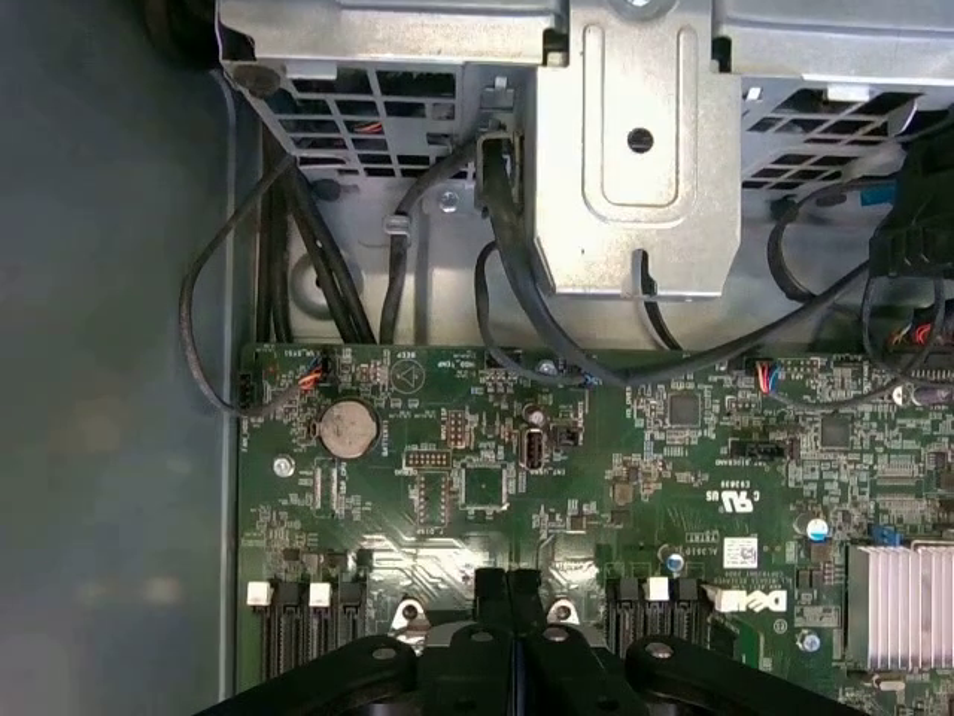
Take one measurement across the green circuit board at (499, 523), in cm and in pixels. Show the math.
Actual span: about 23.4 cm
Edges: (239, 512), (870, 539)
Span in pixels = sqrt((870 - 239)^2 + (539 - 512)^2) = 632 px
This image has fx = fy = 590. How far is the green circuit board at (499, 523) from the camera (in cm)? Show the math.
Depth = focal length * actual span / span in pixels = 590 * 23.4 / 632 = 21.8 cm
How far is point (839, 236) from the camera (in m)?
0.237
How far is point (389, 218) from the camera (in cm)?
22.5
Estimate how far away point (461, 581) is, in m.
0.214
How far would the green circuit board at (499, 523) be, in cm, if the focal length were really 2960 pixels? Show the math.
Depth = focal length * actual span / span in pixels = 2960 * 23.4 / 632 = 109.6 cm
